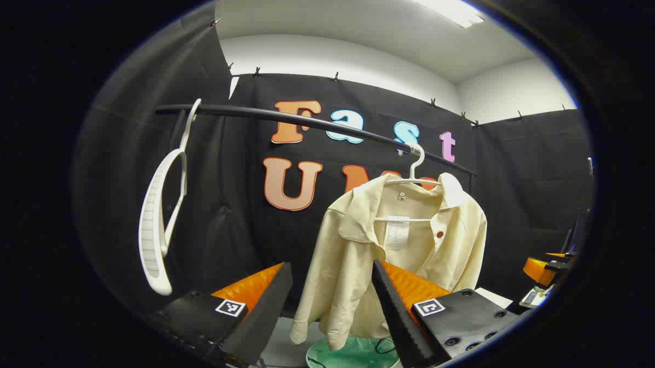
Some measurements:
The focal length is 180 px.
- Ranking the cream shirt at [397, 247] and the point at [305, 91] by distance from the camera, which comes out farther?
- The point at [305, 91]
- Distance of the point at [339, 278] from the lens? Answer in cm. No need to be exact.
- 33 cm
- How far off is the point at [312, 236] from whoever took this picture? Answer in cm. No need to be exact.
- 97 cm
